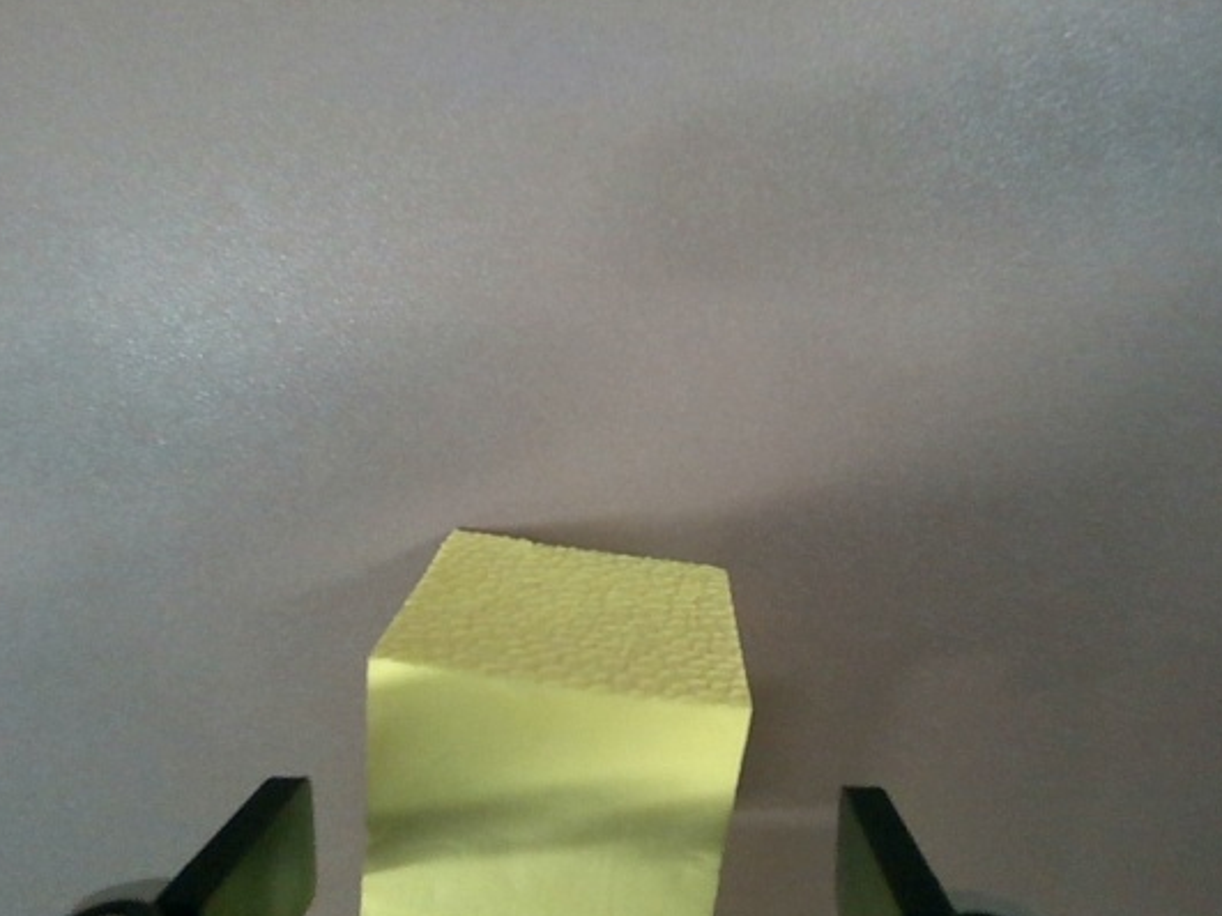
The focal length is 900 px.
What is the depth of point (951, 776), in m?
0.207
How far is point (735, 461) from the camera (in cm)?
18.8
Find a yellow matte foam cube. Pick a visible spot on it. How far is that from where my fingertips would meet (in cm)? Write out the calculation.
Where the fingertips would meet: pixel (577, 832), depth ≈ 16.4 cm
Yellow matte foam cube: pixel (558, 710), depth ≈ 13.8 cm
Forward = object depth − fingertip depth = 13.8 − 16.4 = -2.6 cm
Right of the fingertips ≈ -0.1 cm
Down from the fingertips ≈ -2.9 cm
Straight-line distance = √(forward² + right² + down²) = √((-2.6)² + (-0.1)² + (-2.9)²) = 3.9 cm
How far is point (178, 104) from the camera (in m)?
0.172
